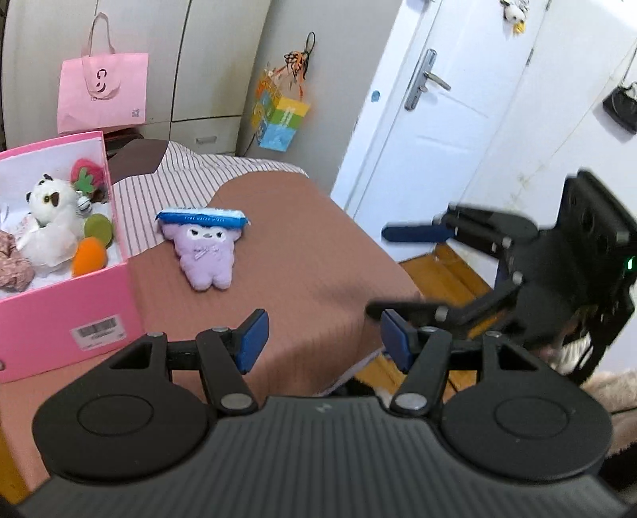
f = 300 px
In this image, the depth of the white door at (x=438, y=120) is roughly 96.5cm.
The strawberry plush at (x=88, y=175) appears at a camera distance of 30.7cm.
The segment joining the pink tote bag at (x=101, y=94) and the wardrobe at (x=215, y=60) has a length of 48.3cm.
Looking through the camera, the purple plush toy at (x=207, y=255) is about 31.2cm away.
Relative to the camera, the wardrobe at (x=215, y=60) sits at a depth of 95.2cm.
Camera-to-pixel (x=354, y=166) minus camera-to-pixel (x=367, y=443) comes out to 86.0cm.
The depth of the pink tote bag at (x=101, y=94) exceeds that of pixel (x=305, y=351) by 33.1cm.
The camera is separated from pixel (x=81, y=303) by 16.6cm.
